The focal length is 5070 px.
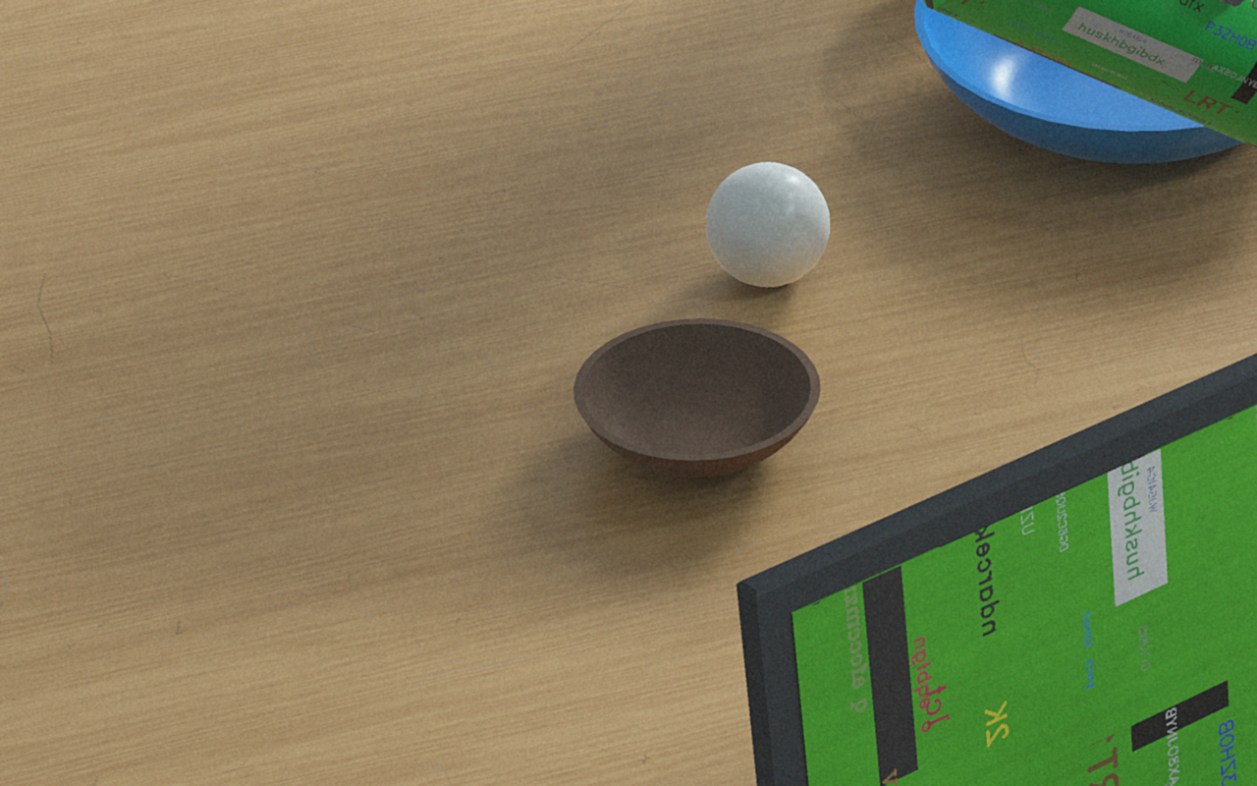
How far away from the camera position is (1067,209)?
1.659 meters

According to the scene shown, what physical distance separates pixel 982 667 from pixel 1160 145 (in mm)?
470

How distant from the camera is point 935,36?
1701 millimetres

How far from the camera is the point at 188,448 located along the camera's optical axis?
1563 millimetres

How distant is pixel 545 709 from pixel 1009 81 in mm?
363

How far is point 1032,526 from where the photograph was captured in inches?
46.99

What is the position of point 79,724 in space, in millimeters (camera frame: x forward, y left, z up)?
(1453, 158, -95)

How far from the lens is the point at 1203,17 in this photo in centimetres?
130.3

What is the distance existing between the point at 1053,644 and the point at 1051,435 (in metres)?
0.348

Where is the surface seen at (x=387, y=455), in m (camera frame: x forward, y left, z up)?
(1.557, 0.074, -0.019)

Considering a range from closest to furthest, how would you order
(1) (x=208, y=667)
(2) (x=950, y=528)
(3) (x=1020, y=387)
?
(2) (x=950, y=528)
(1) (x=208, y=667)
(3) (x=1020, y=387)

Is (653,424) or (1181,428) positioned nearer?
(1181,428)

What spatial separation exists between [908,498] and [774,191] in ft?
0.413

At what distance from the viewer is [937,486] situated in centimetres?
153.6

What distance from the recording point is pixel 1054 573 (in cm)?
120.3

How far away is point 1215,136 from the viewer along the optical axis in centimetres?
164.1

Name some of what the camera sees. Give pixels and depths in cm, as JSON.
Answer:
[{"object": "bowl", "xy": [696, 395], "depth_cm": 157.2}]

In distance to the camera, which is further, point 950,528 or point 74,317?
point 74,317
